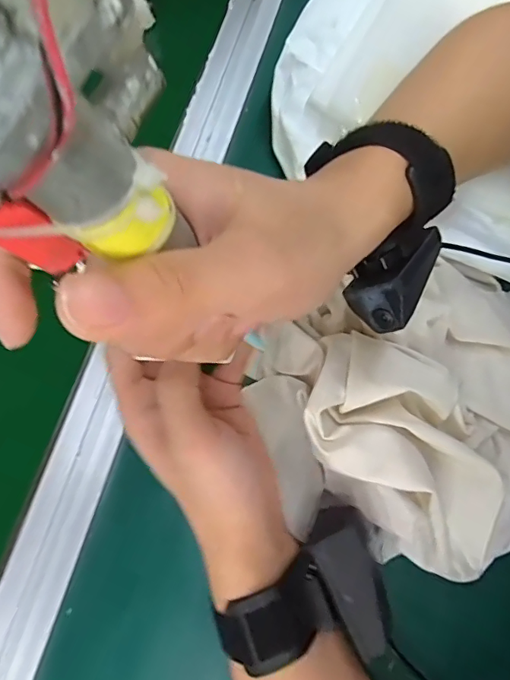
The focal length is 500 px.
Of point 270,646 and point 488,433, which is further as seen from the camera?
point 488,433

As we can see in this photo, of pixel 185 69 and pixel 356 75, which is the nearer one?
pixel 356 75

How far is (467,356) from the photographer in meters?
0.324

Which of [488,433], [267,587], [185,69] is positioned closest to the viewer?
[267,587]

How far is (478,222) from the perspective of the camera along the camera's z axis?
0.343 meters

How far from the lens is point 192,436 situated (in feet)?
0.812

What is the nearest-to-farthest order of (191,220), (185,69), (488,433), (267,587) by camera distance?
(191,220) < (267,587) < (488,433) < (185,69)

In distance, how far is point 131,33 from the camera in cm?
10.1

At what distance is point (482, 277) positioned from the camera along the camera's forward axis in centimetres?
35.1

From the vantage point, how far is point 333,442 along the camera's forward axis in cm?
29.0

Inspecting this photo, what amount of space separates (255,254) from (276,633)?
0.215 meters

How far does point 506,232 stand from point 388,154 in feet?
0.612

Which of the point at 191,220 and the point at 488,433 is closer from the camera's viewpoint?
the point at 191,220

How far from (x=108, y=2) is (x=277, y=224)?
0.079m

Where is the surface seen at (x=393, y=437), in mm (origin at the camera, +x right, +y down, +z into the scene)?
(78, 52, 294)

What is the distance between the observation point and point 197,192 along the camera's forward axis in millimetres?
149

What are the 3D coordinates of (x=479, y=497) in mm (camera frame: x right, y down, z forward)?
(130, 87, 305)

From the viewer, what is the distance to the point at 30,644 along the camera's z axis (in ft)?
1.113

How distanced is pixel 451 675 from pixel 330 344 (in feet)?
0.661

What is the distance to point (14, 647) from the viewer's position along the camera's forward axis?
0.339m

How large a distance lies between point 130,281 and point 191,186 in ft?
0.137

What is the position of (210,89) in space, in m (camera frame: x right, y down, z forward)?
(-0.035, -0.203, 0.375)

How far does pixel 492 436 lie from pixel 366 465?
0.095m
